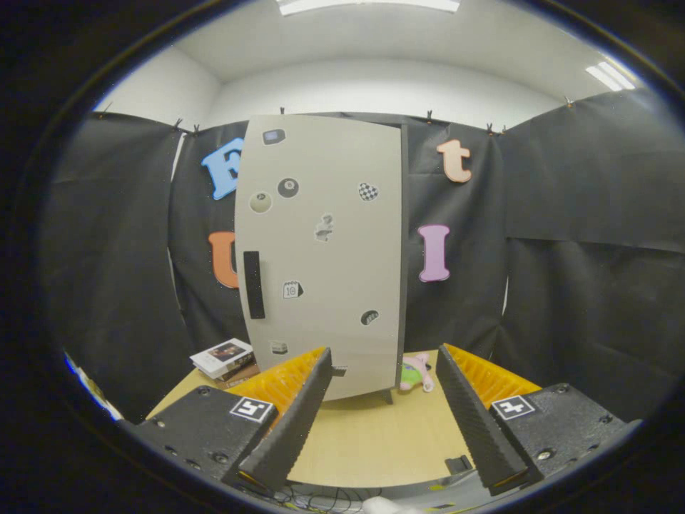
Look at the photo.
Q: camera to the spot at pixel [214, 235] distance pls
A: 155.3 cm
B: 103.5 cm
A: B: 103.5 cm
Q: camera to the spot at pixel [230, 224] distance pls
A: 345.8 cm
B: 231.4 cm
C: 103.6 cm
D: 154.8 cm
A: C: 103.6 cm
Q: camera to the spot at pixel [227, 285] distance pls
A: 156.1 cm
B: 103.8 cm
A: B: 103.8 cm
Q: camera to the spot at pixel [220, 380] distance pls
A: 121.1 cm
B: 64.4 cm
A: B: 64.4 cm
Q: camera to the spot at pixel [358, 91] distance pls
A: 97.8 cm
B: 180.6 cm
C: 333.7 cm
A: A: 97.8 cm
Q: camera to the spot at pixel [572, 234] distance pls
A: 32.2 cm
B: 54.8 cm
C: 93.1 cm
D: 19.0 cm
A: B: 54.8 cm
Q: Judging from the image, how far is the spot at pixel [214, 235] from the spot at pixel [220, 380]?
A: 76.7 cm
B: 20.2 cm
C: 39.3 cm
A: A: 76.7 cm
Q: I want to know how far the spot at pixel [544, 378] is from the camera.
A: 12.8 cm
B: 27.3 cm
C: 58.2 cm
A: C: 58.2 cm
